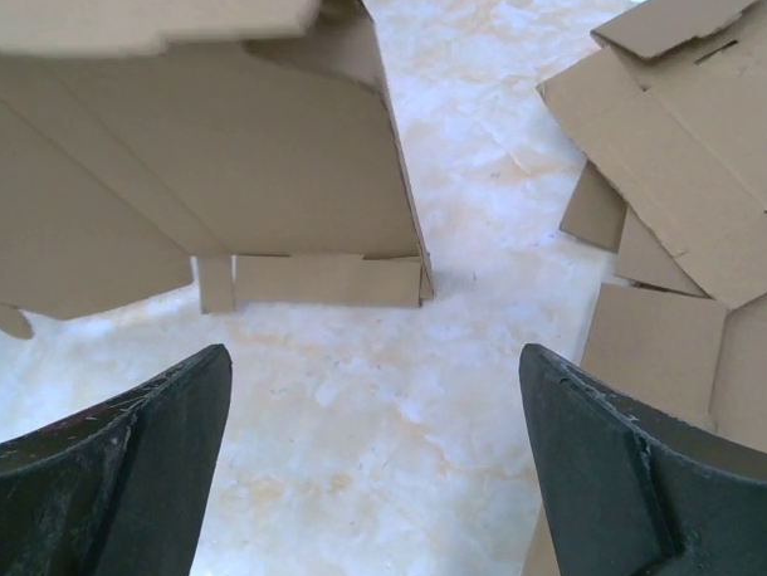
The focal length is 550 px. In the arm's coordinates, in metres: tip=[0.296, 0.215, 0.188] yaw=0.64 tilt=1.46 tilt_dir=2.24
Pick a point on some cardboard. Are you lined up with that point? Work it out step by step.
Cardboard: pixel (724, 83)
Going straight down, the gripper lands at: (465, 497)
Offset right in the image ≈ 0.184 m
Offset up in the image ≈ 0.216 m
Image right, in the arm's axes = (cos(yaw), sin(yaw)) = (cos(0.64), sin(0.64)) = (0.802, 0.597)
Image up, in the arm's axes = (-sin(yaw), cos(yaw)) = (-0.597, 0.802)
Move = offset right × image right + offset up × image up = 0.184 × (0.802, 0.597) + 0.216 × (-0.597, 0.802) = (0.019, 0.283) m
New position = tip + move = (0.296, 0.215) + (0.019, 0.283) = (0.315, 0.498) m
Length of the move = √(0.019² + 0.283²) = 0.284 m
Lined up (within 0.02 m)? 0.284 ≥ 0.02, so no
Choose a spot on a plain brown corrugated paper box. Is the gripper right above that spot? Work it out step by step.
Plain brown corrugated paper box: pixel (140, 125)
Going straight down, the gripper lands at: (465, 497)
Offset right in the image ≈ -0.099 m
Offset up in the image ≈ 0.112 m
Image right, in the arm's axes = (cos(yaw), sin(yaw)) = (cos(0.64), sin(0.64)) = (0.802, 0.597)
Image up, in the arm's axes = (-sin(yaw), cos(yaw)) = (-0.597, 0.802)
Move = offset right × image right + offset up × image up = -0.099 × (0.802, 0.597) + 0.112 × (-0.597, 0.802) = (-0.146, 0.031) m
New position = tip + move = (0.296, 0.215) + (-0.146, 0.031) = (0.150, 0.246) m
Length of the move = √((-0.146)² + 0.031²) = 0.149 m
Lined up (within 0.02 m)? 0.149 ≥ 0.02, so no
